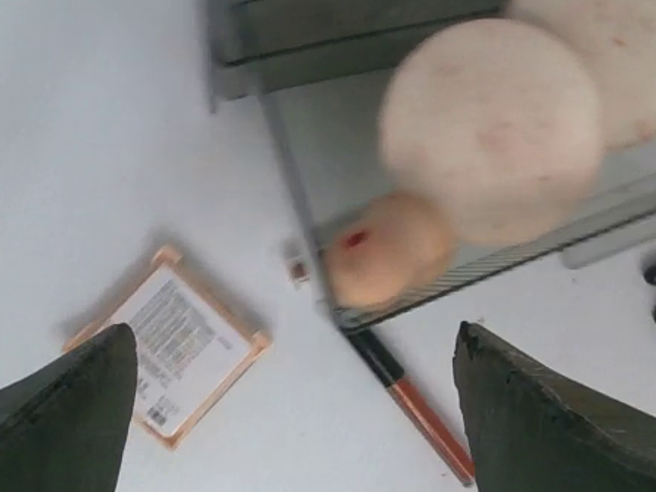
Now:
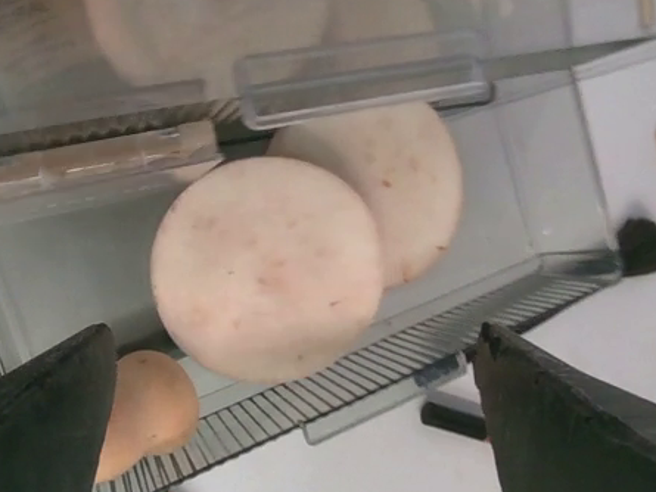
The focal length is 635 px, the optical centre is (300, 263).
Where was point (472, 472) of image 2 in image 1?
out of view
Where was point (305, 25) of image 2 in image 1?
out of view
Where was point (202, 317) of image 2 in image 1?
[449, 161]
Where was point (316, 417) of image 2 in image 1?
[572, 242]
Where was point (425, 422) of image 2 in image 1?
[654, 322]
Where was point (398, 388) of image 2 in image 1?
[653, 223]
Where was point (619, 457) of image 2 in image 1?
on the gripper
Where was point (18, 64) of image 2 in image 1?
out of view
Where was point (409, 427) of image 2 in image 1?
[635, 331]
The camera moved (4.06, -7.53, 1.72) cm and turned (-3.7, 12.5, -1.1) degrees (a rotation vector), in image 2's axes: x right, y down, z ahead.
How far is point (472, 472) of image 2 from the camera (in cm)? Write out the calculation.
In image 1: out of view, so can't triangulate
Depth by eye ~ 36.7 cm
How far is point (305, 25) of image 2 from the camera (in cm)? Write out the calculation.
In image 1: out of view, so can't triangulate
Depth by eye ~ 16.9 cm
